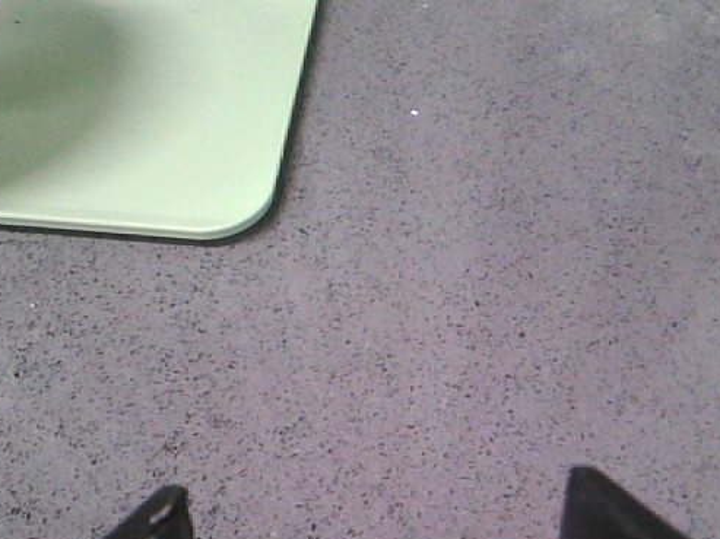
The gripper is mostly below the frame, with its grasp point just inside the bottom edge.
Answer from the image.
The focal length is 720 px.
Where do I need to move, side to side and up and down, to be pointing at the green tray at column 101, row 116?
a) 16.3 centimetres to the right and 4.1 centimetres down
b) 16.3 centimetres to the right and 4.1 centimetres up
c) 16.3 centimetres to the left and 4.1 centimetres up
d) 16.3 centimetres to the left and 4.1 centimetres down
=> c
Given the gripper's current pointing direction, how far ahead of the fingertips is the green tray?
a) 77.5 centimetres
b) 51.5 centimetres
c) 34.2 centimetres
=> c
